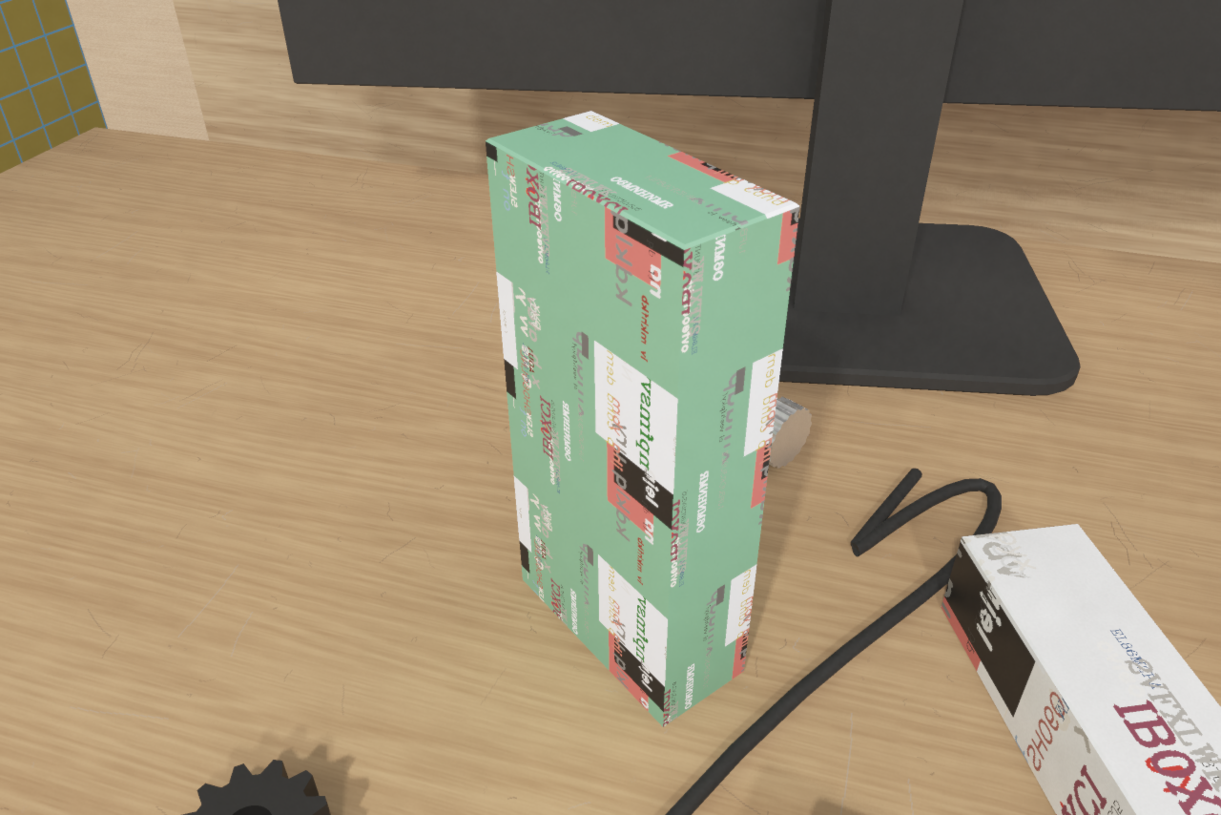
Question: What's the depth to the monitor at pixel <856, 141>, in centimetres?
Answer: That's 45.0 cm.

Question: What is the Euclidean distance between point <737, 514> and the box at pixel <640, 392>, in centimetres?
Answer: Somewhere around 5.5 cm.

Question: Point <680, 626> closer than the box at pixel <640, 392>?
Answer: no

